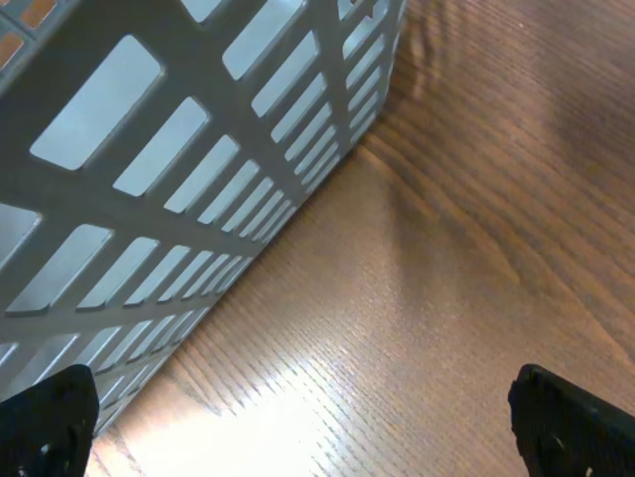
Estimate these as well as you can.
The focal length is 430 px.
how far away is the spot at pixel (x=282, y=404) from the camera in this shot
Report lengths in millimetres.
~264 mm

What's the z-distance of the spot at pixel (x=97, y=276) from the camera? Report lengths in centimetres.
~10.7 cm

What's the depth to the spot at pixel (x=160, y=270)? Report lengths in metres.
~0.137 m

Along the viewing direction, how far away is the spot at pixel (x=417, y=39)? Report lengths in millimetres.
~289 mm

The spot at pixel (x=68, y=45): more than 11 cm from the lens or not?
No

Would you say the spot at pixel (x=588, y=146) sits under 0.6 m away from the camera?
Yes

